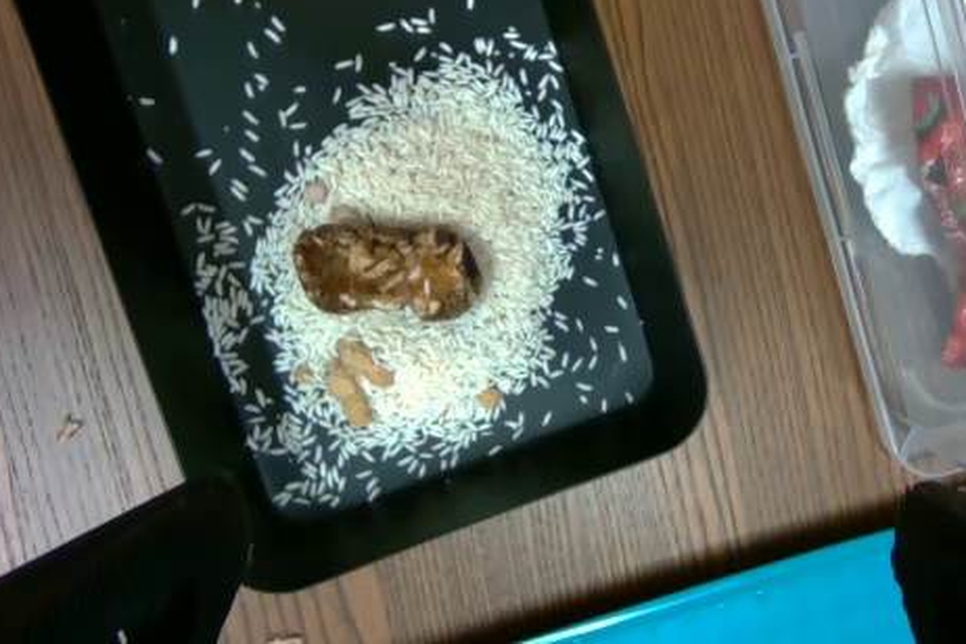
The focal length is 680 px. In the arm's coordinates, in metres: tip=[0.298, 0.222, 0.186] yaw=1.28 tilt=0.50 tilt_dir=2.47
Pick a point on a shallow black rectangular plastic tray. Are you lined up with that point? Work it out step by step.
Shallow black rectangular plastic tray: pixel (310, 546)
Going straight down, the gripper lands at: (481, 353)
Offset right in the picture ≈ -0.067 m
Offset up in the picture ≈ -0.075 m
Picture right, in the arm's axes = (cos(yaw), sin(yaw)) = (cos(1.28), sin(1.28)) = (0.287, 0.958)
Picture up, in the arm's axes = (-sin(yaw), cos(yaw)) = (-0.958, 0.287)
Move = offset right · picture right + offset up · picture up = -0.067 · (0.287, 0.958) + (-0.075) · (-0.958, 0.287) = (0.053, -0.086) m
New position = tip + move = (0.298, 0.222) + (0.053, -0.086) = (0.351, 0.136) m
Length of the move = √(0.053² + (-0.086)²) = 0.101 m
Lined up (within 0.02 m)? 0.101 ≥ 0.02, so no
